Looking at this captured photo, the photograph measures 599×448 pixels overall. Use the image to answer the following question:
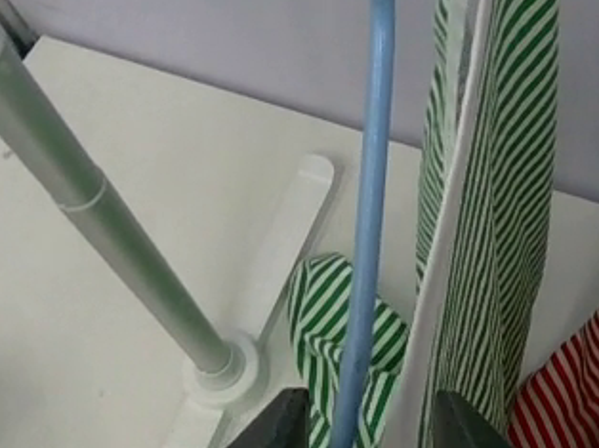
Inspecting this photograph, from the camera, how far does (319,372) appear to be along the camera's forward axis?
0.49m

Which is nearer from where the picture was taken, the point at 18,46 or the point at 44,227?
the point at 44,227

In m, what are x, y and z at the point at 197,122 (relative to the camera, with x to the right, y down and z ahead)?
(-0.085, -0.084, 0.660)

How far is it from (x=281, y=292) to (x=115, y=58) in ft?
0.99

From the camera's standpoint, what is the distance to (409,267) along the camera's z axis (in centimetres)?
55.5

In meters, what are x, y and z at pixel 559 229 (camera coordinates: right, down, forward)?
(0.195, 0.004, 0.545)

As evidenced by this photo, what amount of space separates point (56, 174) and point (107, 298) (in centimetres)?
31.0

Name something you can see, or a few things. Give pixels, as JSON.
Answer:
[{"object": "blue hanger", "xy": [371, 132]}]

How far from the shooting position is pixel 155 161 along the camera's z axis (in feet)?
2.13

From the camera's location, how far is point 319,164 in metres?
0.59

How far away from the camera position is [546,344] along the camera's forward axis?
19.84 inches

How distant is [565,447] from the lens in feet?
1.35

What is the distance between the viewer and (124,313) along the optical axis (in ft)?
1.91

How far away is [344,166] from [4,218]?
0.934ft

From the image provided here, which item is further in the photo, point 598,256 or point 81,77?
point 81,77

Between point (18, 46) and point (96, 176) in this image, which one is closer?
point (96, 176)

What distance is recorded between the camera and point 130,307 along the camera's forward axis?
1.911 feet

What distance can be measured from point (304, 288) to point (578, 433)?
7.97 inches
